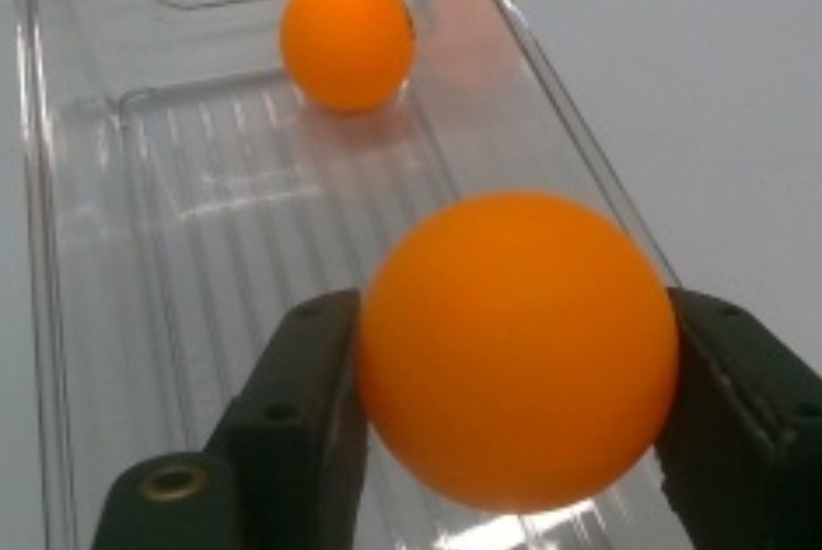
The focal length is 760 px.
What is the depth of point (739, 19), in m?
0.282
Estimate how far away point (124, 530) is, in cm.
6.2
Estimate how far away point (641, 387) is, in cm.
7.7
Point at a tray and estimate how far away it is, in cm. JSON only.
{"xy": [229, 201], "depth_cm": 22.4}
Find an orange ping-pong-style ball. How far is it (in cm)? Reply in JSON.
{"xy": [348, 36], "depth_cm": 21.3}
